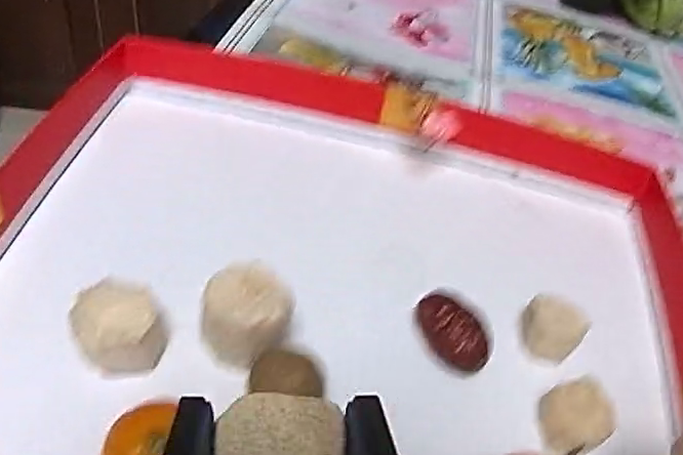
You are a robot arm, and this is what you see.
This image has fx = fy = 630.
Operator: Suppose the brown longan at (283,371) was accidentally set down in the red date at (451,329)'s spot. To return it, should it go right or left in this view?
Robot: left
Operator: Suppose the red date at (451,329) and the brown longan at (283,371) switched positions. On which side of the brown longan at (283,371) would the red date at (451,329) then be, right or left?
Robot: left
